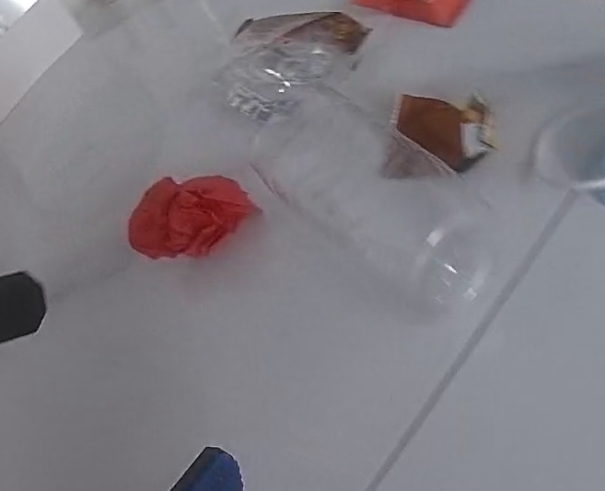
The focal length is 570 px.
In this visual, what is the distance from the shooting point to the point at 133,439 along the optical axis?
29.1cm

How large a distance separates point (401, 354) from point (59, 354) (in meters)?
0.24

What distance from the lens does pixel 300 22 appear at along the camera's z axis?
367 mm

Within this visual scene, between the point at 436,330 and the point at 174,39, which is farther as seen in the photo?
the point at 174,39

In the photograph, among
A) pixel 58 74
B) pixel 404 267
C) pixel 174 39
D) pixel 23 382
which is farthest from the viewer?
pixel 58 74

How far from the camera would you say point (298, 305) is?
0.938ft

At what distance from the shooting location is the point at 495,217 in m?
0.26

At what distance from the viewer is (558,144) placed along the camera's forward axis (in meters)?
0.27

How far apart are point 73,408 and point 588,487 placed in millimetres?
292

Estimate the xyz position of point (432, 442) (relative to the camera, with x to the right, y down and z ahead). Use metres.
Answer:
(0.051, 0.080, 0.217)

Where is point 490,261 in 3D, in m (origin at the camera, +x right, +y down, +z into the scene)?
(0.086, 0.007, 0.250)

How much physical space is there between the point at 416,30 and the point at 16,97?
55.9 cm

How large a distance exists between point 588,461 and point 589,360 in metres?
0.04

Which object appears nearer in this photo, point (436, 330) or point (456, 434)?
point (456, 434)

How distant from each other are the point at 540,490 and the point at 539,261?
0.10 m

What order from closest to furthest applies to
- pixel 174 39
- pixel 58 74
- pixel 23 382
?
pixel 23 382
pixel 174 39
pixel 58 74

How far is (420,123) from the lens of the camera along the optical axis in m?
0.30

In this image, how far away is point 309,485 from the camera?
0.761ft

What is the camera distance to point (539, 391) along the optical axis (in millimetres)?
208

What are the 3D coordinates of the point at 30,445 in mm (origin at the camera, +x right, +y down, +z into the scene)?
(-188, 121, 330)

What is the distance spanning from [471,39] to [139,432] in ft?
1.02

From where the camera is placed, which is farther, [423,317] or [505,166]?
[505,166]

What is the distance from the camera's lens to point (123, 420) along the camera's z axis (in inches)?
11.86
